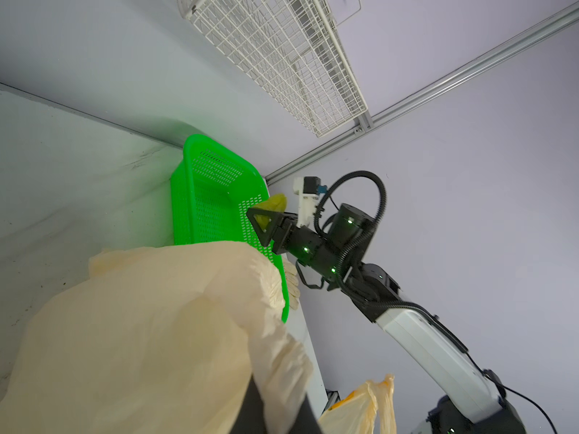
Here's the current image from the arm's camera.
distance camera the spot at pixel (32, 172)
(in millimetres) Answer in a sentence.
Answer:
It's 307 millimetres away.
depth check: the spot at pixel (104, 135) vs the spot at pixel (551, 68), which is farther
Answer in a sentence.
Answer:
The spot at pixel (551, 68) is further.
how far between the spot at pixel (32, 172) and the spot at pixel (551, 68)
(in millimetres) Tell me briefly.
Answer:
Best guess: 1072 millimetres.
Does the gap between the lens and the spot at pixel (318, 262) exceed 300 millimetres?
Answer:
yes
depth check: the spot at pixel (357, 155) vs the spot at pixel (126, 82), which is farther
Tell me briefly.
Answer:
The spot at pixel (357, 155), by depth.
camera to the spot at pixel (375, 99) distance pls
(in millimetres) Tell me briefly.
Answer:
Around 691 millimetres.
How far is the spot at pixel (126, 82) to the spot at pixel (375, 99), in millimetres? Answer in a sentence.
Answer:
My estimate is 598 millimetres.
Find the real distance, not the image one, between the spot at pixel (357, 155) and the spot at pixel (104, 135). (in millimetres) Tell me briefly.
Answer:
685 millimetres
